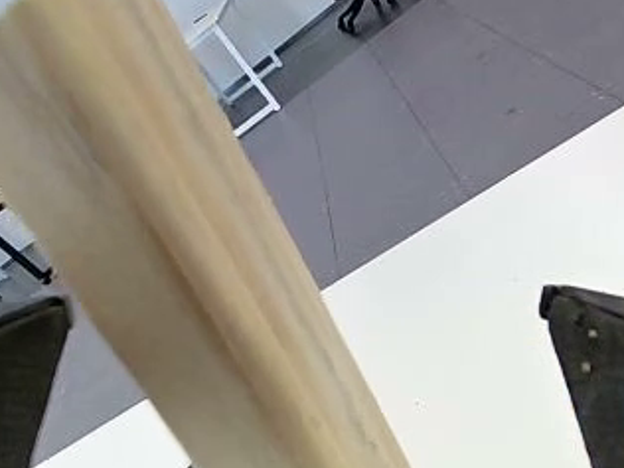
Question: does the spot at <145, 68> sit closer to the lens than the spot at <54, 320> does
Format: JSON
Answer: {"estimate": true}

Question: Give me the range from the camera to the spot at <235, 245>. [cm] Format: JSON
Answer: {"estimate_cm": 7.5}

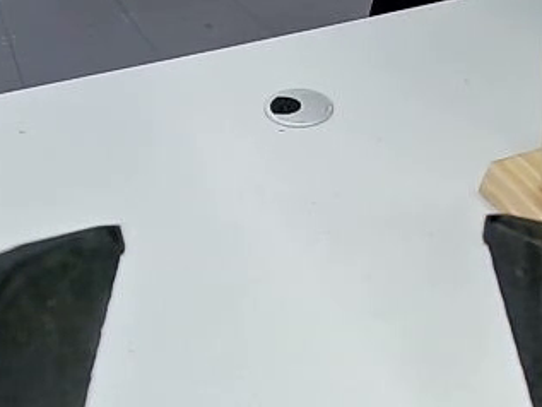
Question: does the spot at <62, 245> sit closer to the lens than the spot at <216, 153> does
Format: JSON
Answer: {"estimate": true}

Question: Give me the range from the camera to the spot at <370, 339>. [cm] Format: JSON
Answer: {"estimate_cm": 28.5}

